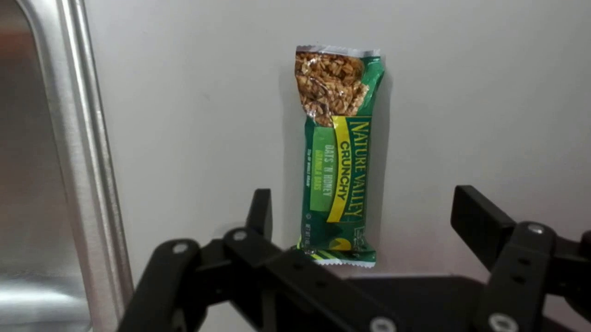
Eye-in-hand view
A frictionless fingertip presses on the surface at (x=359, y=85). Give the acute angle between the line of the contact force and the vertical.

about 30 deg

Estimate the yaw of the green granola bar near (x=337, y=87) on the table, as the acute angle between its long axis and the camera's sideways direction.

about 90 deg

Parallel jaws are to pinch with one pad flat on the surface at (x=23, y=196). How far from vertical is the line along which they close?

about 2 deg

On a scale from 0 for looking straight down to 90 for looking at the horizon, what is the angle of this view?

about 13 deg

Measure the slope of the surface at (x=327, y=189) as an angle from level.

about 8 deg

